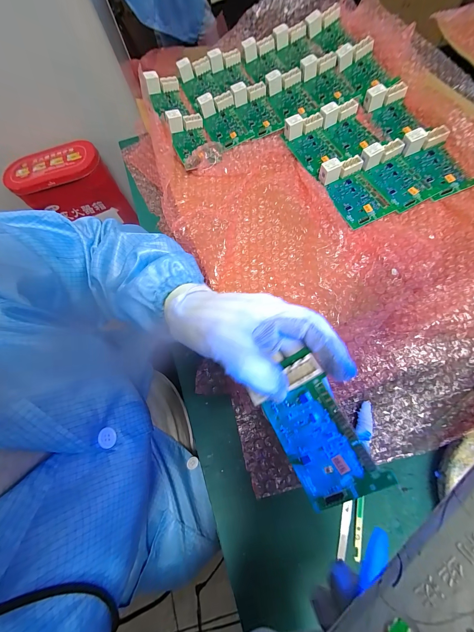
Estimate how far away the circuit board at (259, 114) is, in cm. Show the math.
Opposite edges: (248, 100), (269, 134)
Physical span ≈ 6.1 cm
Apparent span = sqrt((269 - 248)^2 + (134 - 100)^2) = 40 px
Focal length ≈ 240 px
Distance = focal length * physical span / apparent span = 240 * 6.1 / 40 = 36.6 cm
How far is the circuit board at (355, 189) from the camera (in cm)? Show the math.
Opposite edges: (325, 161), (375, 220)
Physical span ≈ 9.8 cm
Apparent span = sqrt((375 - 325)^2 + (220 - 161)^2) = 77 px
Distance = focal length * physical span / apparent span = 240 * 9.8 / 77 = 30.5 cm
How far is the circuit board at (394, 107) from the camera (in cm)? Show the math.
Opposite edges: (380, 83), (398, 138)
Physical span ≈ 8.4 cm
Apparent span = sqrt((398 - 380)^2 + (138 - 83)^2) = 58 px
Distance = focal length * physical span / apparent span = 240 * 8.4 / 58 = 34.8 cm
